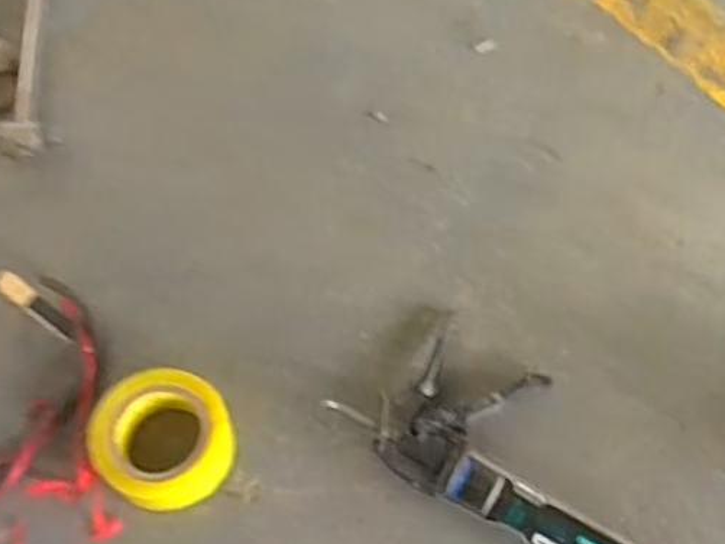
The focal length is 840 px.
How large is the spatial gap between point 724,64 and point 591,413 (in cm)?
47.3

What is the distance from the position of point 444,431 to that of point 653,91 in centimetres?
47.2

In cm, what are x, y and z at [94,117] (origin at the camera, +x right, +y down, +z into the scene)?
(-28.1, -16.1, 91.6)

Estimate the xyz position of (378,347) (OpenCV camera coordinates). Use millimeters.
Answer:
(16, 74, 807)

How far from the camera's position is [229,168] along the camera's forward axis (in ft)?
2.994

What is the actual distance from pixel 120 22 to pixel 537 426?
65.3cm

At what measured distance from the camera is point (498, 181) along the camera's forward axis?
0.892 m

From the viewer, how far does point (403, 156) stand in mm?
913

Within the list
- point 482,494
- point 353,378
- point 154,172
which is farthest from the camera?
point 154,172

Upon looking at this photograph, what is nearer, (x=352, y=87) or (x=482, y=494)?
(x=482, y=494)

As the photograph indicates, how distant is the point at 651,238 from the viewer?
33.26 inches

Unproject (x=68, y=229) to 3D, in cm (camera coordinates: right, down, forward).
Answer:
(-29.1, -4.1, 85.6)

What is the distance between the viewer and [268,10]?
1.018 m

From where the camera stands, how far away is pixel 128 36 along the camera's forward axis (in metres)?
0.989

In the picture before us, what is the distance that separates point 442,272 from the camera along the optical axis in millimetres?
844

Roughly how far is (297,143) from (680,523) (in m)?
0.545

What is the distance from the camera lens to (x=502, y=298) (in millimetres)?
824

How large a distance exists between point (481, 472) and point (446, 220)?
276 millimetres

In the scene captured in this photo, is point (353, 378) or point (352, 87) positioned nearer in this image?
point (353, 378)

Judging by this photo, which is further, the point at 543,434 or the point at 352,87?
the point at 352,87

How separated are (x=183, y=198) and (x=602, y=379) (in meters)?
0.461

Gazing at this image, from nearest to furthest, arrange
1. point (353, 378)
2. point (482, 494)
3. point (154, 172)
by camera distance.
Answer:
point (482, 494) < point (353, 378) < point (154, 172)

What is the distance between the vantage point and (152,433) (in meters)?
0.762
